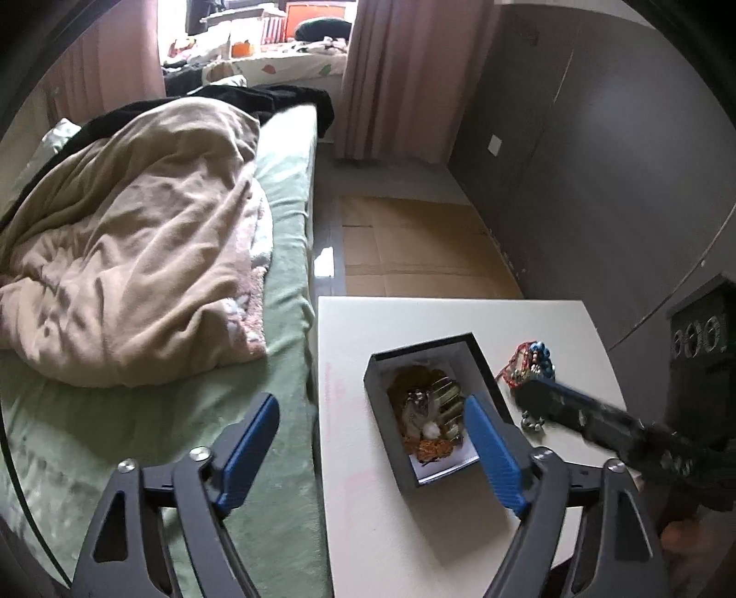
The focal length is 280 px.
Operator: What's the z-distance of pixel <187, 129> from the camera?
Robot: The image puts pixel <187, 129> at a depth of 12.9 in.
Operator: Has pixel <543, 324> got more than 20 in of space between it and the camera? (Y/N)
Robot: N
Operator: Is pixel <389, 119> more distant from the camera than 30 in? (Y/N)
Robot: Y
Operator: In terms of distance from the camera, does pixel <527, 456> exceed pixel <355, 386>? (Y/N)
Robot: N
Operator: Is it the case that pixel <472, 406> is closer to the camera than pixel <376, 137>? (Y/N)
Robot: Y
